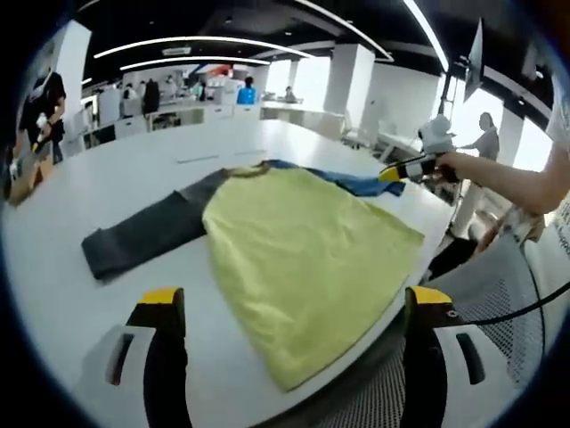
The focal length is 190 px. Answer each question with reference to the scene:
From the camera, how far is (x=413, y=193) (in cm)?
53.0

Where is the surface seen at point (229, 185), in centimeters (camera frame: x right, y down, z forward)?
(-13.4, -5.6, 38.5)

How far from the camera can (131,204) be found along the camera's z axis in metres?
0.281

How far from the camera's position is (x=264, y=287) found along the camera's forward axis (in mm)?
209

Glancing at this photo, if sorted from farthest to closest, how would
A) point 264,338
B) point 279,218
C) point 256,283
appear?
1. point 279,218
2. point 256,283
3. point 264,338

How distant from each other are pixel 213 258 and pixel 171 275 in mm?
63

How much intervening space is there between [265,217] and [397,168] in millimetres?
281

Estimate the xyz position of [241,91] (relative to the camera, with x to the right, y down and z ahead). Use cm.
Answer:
(-68.1, -160.8, 210.7)

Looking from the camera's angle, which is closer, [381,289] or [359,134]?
[381,289]

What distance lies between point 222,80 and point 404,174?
6.326m

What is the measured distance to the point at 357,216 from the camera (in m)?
0.357

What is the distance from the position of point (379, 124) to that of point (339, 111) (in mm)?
1721

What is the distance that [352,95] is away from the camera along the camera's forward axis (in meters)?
3.390

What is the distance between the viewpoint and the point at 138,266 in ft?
0.613

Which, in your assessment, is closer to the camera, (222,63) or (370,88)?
(370,88)

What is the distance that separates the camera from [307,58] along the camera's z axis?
4184mm

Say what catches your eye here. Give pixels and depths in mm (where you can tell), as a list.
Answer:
- white table (53, 267)
- mesh chair (499, 294)
- shirt (303, 259): 254 mm

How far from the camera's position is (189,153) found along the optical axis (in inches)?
20.26
